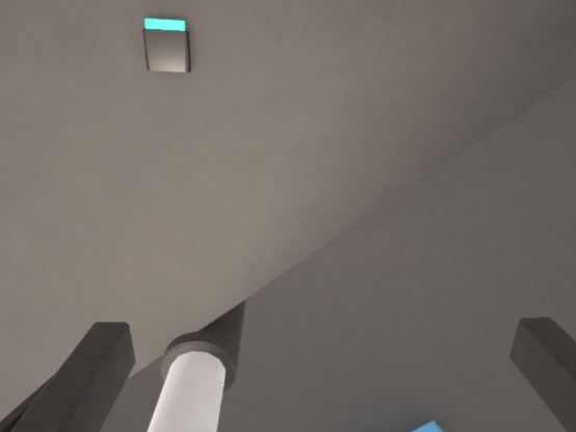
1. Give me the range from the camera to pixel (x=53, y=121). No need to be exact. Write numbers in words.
thirty-seven centimetres
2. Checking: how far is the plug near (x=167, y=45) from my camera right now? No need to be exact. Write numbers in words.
thirty-four centimetres
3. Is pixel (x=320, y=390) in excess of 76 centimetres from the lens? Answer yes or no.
yes
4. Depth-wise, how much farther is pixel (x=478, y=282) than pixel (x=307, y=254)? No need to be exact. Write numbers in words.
one hundred thirteen centimetres
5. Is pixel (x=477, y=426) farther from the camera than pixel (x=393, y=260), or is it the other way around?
pixel (x=477, y=426)
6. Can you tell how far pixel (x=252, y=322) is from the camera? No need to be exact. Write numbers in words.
one hundred sixty centimetres
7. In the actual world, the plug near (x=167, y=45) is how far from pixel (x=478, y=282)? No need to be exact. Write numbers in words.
one hundred fifty-six centimetres
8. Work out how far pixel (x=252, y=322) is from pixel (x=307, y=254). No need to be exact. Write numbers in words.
one hundred twenty-five centimetres
